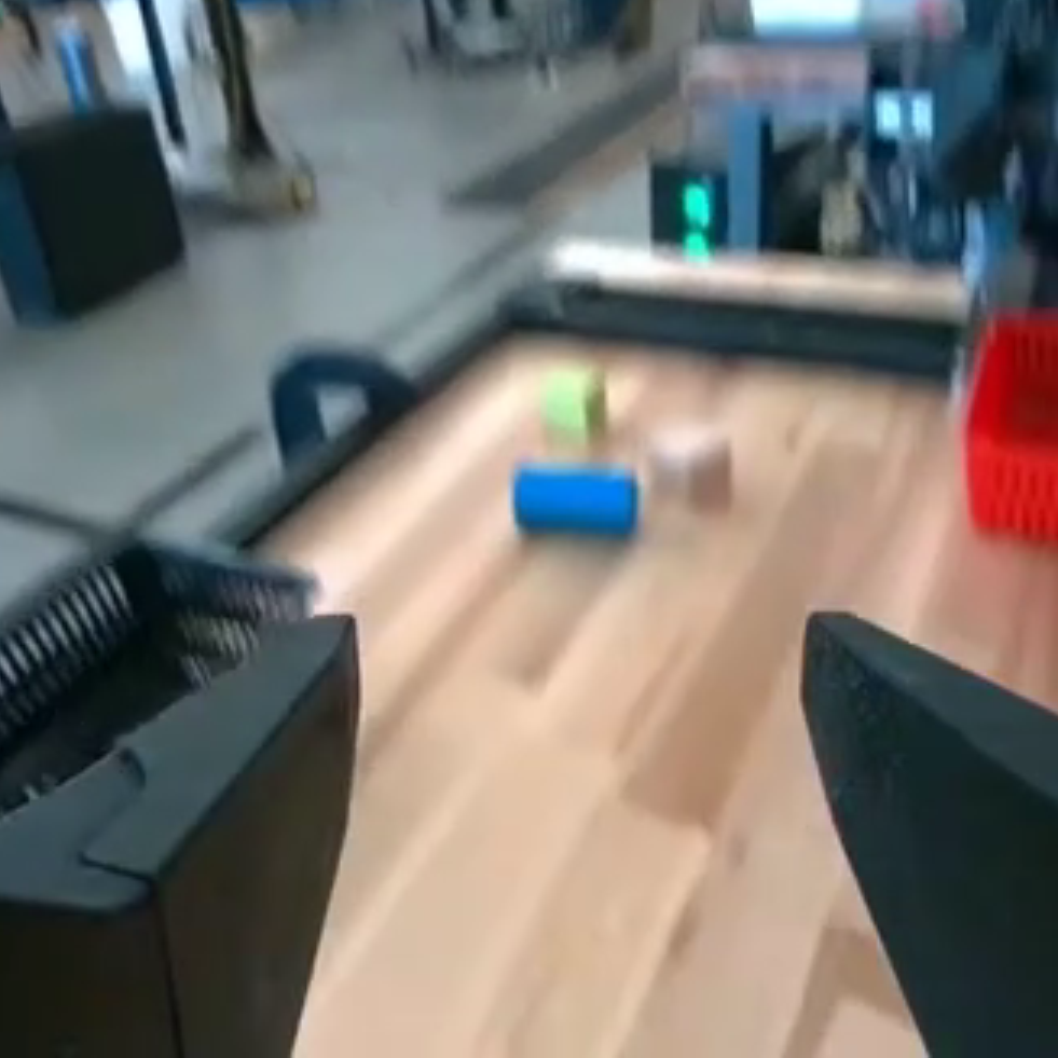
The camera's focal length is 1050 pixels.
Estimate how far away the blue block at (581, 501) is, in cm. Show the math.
Actual span ≈ 6.5 cm
Opposite edges: (512, 501), (639, 501)
Apparent span = 639 - 512 = 127 px
Distance = focal length · actual span / apparent span = 1050 · 6.5 / 127 = 53.7 cm
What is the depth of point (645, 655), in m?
0.461
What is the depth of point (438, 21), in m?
5.185
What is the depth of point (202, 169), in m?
4.413
